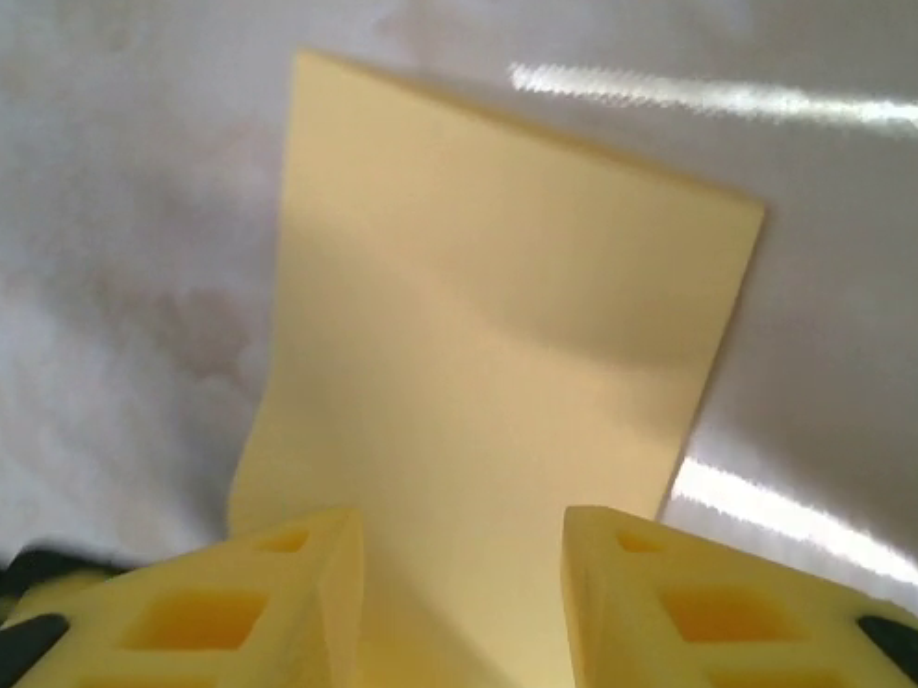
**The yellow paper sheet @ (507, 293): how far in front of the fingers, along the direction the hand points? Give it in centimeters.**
4.0 cm

